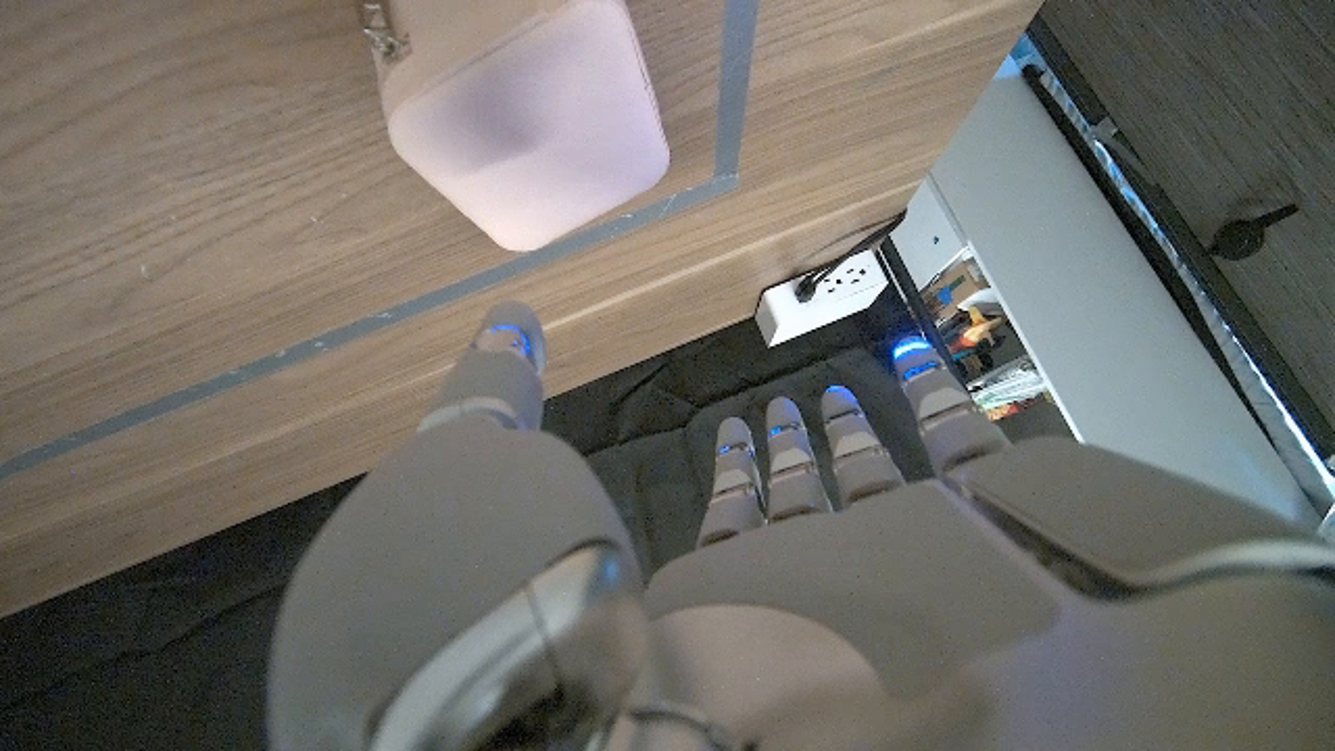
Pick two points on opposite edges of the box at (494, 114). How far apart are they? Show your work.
Actual size: about 9.7 cm
Edge pixels: (390, 137), (647, 82)
Size in the image = sqrt((647 - 390)^2 + (137 - 82)^2) = 263 px
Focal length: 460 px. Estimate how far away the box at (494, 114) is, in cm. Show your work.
Depth = focal length * actual size / size in the image = 460 * 9.7 / 263 = 17.0 cm
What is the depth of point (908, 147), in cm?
38.9
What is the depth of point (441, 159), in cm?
17.6
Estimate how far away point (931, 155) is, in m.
0.417
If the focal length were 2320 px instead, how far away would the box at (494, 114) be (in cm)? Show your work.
Depth = focal length * actual size / size in the image = 2320 * 9.7 / 263 = 85.6 cm
